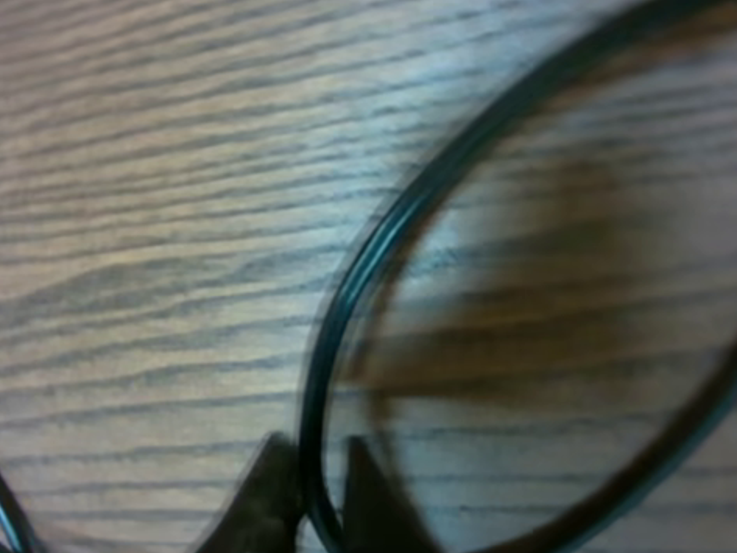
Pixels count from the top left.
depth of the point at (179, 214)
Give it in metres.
about 0.115 m
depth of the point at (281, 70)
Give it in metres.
about 0.105 m
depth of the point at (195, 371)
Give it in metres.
about 0.122 m
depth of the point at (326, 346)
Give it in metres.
about 0.112 m
